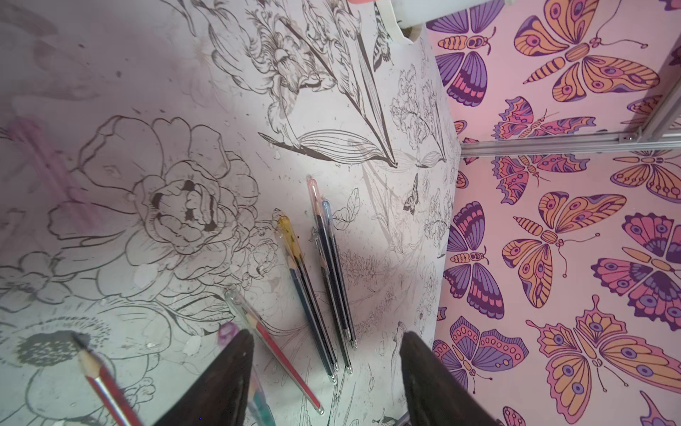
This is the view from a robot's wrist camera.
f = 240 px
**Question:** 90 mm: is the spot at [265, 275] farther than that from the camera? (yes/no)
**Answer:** Yes.

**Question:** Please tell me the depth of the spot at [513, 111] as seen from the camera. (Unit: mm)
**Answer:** Maybe 641 mm.

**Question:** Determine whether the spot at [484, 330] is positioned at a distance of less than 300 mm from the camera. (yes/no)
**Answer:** No.

